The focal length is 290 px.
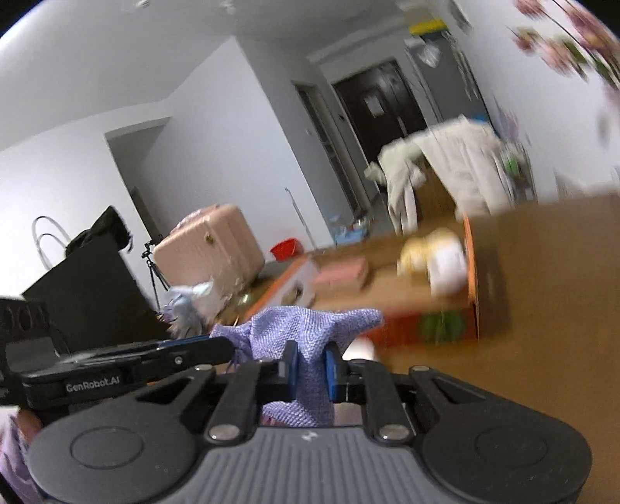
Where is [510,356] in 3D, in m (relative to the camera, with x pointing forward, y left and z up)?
(0.239, -0.206, -0.078)

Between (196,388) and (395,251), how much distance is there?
476 mm

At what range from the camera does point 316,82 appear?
11.801 ft

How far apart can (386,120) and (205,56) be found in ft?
9.51

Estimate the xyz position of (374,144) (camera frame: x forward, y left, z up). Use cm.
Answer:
(428.3, -102.7, 222.7)

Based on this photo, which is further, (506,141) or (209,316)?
(506,141)

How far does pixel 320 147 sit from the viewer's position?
3.28 m

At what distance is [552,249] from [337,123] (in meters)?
4.26

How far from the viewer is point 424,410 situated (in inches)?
2.70

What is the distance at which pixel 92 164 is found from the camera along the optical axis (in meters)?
2.12

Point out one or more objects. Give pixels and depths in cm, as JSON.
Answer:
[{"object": "pouch", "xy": [306, 333], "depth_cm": 13.9}, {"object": "pink suitcase", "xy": [209, 244], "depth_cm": 72.7}]

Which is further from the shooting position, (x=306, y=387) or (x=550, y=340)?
(x=550, y=340)

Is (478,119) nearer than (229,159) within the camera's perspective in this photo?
Yes

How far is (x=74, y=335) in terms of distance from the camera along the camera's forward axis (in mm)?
422

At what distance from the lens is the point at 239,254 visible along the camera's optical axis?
29.99 inches

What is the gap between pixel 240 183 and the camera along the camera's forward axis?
10.185 ft

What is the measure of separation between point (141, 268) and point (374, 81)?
4.22m

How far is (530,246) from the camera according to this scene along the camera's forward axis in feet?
1.22
